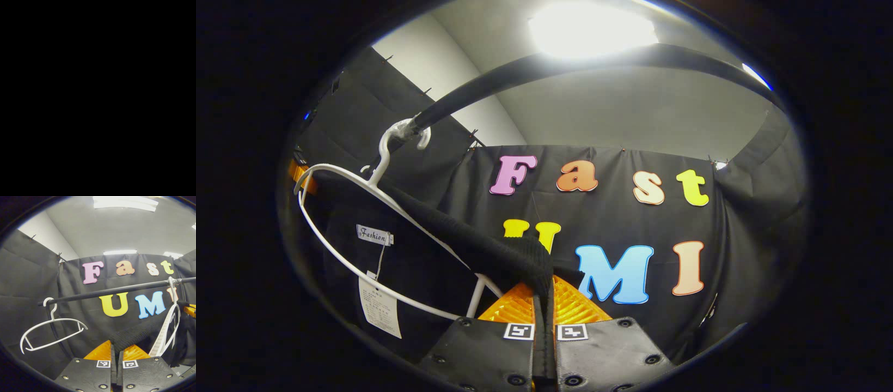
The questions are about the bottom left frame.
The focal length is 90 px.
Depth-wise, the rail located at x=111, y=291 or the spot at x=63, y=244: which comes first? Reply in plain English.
Looking at the rail located at x=111, y=291 and the spot at x=63, y=244, the camera sits closer to the rail located at x=111, y=291.
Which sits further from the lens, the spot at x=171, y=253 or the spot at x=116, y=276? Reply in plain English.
Between the spot at x=116, y=276 and the spot at x=171, y=253, the object deeper in the scene is the spot at x=171, y=253.
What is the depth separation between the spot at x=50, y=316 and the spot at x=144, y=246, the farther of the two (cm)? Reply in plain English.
Subtracting the depth of the spot at x=50, y=316 from that of the spot at x=144, y=246 gives 175.4 centimeters.
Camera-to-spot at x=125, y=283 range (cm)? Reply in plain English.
The z-distance from the camera to the spot at x=125, y=283 is 96.2 centimeters.
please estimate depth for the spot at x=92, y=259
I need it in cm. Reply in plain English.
The camera sees the spot at x=92, y=259 at a depth of 106.0 centimeters.
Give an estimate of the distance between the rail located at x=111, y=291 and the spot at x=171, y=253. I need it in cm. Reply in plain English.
The spot at x=171, y=253 lies at a distance from the rail located at x=111, y=291 of about 338.0 centimeters.
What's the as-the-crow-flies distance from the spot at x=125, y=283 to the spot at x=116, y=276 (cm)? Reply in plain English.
The Euclidean distance from the spot at x=125, y=283 to the spot at x=116, y=276 measures 14.8 centimeters.
